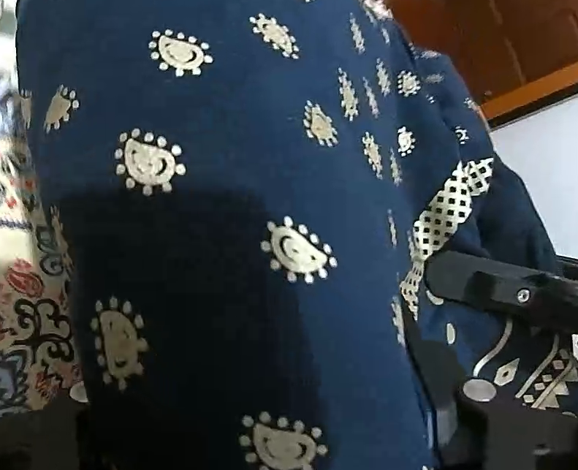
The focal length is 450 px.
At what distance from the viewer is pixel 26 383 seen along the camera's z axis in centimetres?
13.6

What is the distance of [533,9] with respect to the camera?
4.906 ft

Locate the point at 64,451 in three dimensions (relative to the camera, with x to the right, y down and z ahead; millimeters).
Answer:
(-38, 38, 64)

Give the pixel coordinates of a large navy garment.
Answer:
(210, 86)

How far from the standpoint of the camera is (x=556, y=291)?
5.95 inches

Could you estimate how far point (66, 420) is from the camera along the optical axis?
72mm

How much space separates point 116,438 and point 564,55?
1.93 meters

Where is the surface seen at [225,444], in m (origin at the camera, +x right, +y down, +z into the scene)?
(-0.010, 0.034, 0.066)

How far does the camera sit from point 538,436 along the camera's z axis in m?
0.07

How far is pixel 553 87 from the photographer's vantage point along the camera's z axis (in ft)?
3.19

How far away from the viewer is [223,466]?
0.214 ft

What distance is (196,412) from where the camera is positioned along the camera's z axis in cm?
6.7
